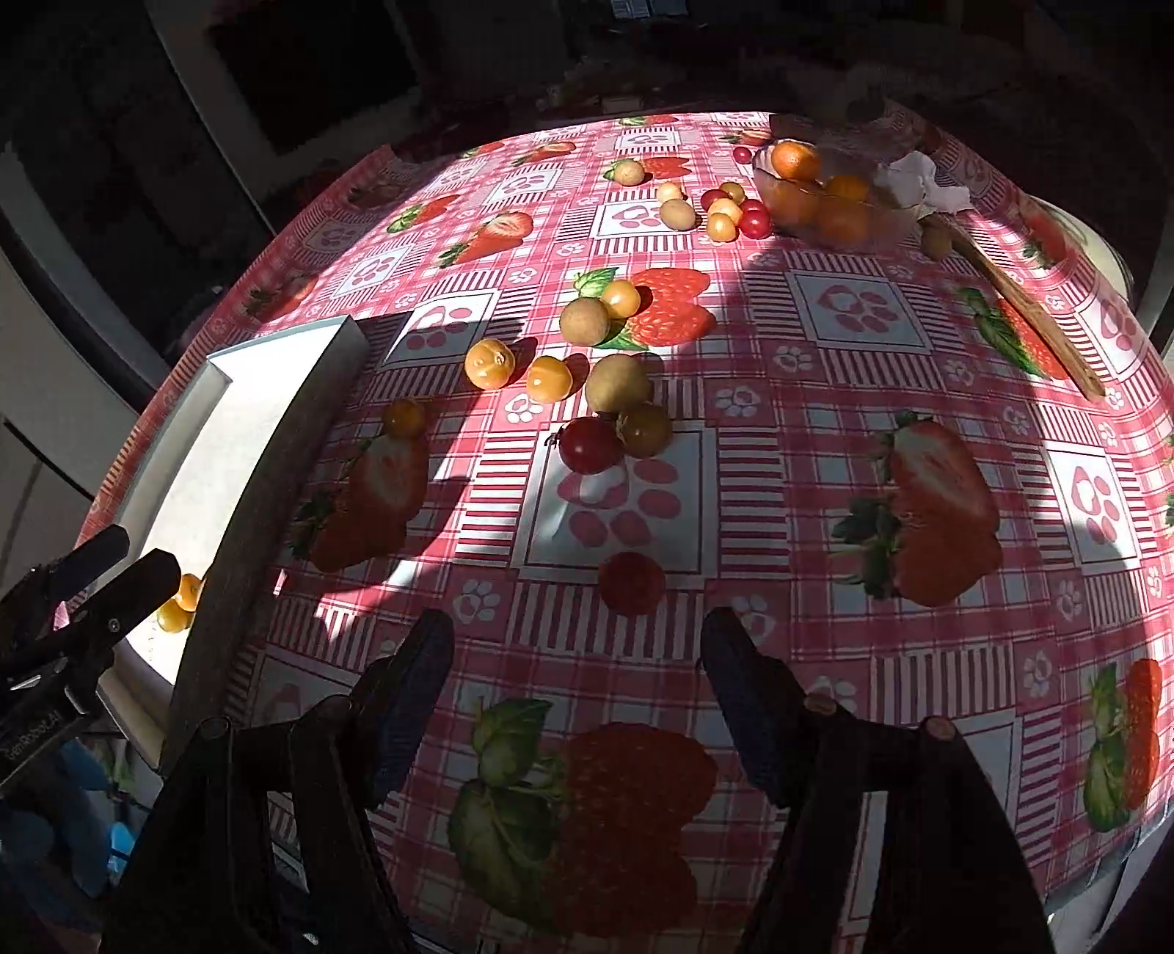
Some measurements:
Question: Looking at the red cherry tomato at pixel (x=629, y=577), how wide is it?
Answer: 2.1 centimetres.

Question: From where this photo was taken, how far away is the red cherry tomato at pixel (x=629, y=577)?
Answer: 13.9 centimetres.

